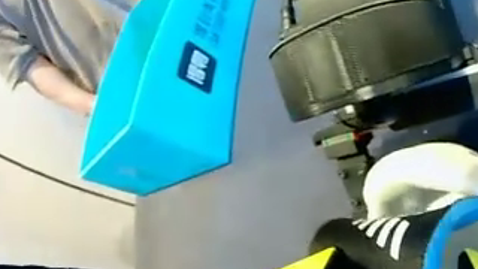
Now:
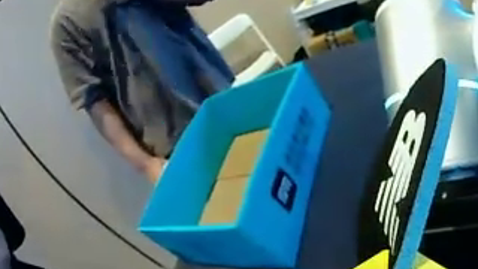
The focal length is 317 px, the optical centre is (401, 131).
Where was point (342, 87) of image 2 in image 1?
out of view
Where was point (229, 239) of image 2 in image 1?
[139, 146]
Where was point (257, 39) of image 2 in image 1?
out of view
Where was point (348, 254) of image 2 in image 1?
[282, 127]
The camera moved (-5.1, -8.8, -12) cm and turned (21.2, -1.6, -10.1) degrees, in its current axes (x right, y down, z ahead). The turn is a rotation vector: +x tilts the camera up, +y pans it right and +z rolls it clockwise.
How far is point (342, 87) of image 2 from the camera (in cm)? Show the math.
In image 1: out of view, so can't triangulate
Estimated depth: about 76.0 cm
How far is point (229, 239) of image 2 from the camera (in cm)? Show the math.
In image 1: (139, 146)
Lens distortion: too large to triangulate
Estimated depth: about 37.7 cm
